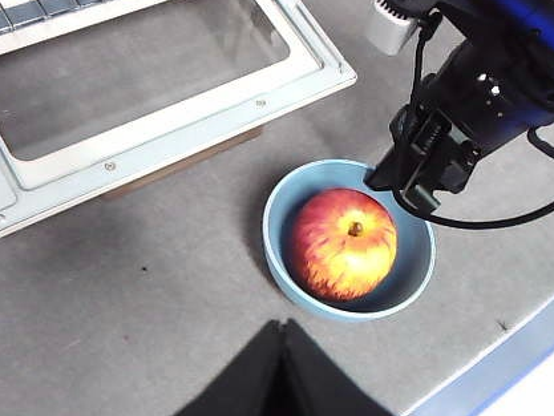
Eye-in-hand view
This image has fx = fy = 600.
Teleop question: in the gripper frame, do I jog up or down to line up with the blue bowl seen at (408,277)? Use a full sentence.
In the tool frame, pointing straight at the blue bowl seen at (408,277) requires the gripper to move down.
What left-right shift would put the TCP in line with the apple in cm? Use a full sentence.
Lining my fingers up with the apple takes a sideways move of 4.0 cm right.
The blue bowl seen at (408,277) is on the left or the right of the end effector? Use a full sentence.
The side of the gripper that the blue bowl is on is the right.
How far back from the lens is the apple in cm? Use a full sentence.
The distance between the lens and the apple is 39.5 cm.
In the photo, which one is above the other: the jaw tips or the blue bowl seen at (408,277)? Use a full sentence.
The blue bowl seen at (408,277) appears above the jaw tips in the photo.
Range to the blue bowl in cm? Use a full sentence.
The camera is separated from the blue bowl by 41.8 cm.
